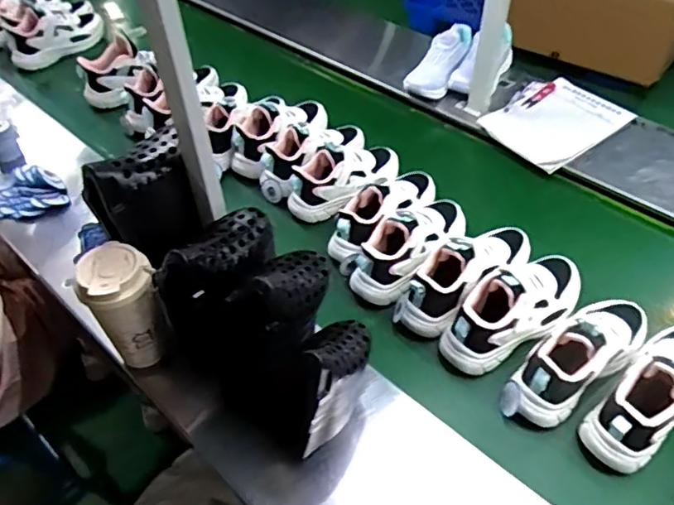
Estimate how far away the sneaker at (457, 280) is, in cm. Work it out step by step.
Edge pixels: (400, 325), (515, 227)
Physical span parallel to the image plane ≈ 23.2 cm
Apparent span = √((515 - 400)² + (325 - 227)²) = 151 px
Focal length ≈ 560 px
Depth = focal length · physical span / apparent span = 560 · 23.2 / 151 = 86.0 cm
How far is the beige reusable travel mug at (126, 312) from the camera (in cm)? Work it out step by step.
Edge pixels: (84, 253), (161, 359)
Physical span parallel to the image plane ≈ 17.2 cm
Apparent span = √((161 - 84)² + (359 - 253)²) = 131 px
Depth = focal length · physical span / apparent span = 560 · 17.2 / 131 = 73.5 cm
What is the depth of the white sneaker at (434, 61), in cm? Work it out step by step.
Edge pixels: (467, 25), (417, 95)
Physical span parallel to the image plane ≈ 18.4 cm
Apparent span = √((467 - 417)² + (95 - 25)²) = 86 px
Depth = focal length · physical span / apparent span = 560 · 18.4 / 86 = 119.8 cm
